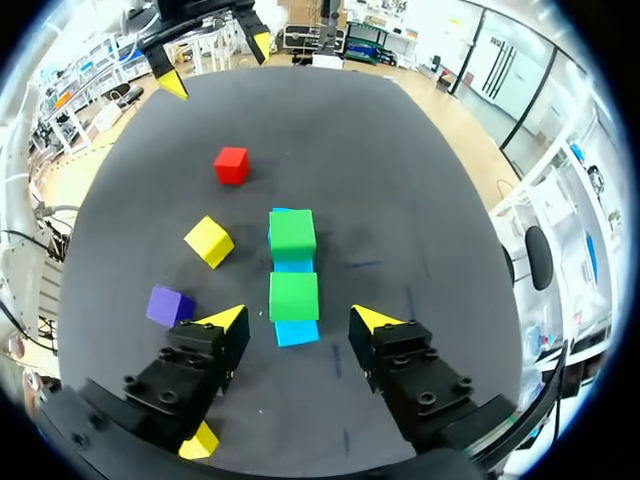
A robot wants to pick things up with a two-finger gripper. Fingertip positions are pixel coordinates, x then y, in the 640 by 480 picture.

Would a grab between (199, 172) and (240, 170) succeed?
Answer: No

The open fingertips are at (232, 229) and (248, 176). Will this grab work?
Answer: No

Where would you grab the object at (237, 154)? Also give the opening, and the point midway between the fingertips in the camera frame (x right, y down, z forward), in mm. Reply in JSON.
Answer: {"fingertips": [[214, 169], [255, 172]], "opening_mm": 53, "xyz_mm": [-85, -74, 230]}

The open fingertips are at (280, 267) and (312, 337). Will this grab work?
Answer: Yes

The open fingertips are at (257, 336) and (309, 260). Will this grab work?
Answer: Yes

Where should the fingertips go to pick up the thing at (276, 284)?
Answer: [[258, 301], [326, 303]]

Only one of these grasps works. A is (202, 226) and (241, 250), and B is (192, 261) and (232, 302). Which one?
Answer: A

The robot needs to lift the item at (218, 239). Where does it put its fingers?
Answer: [[182, 255], [231, 221]]

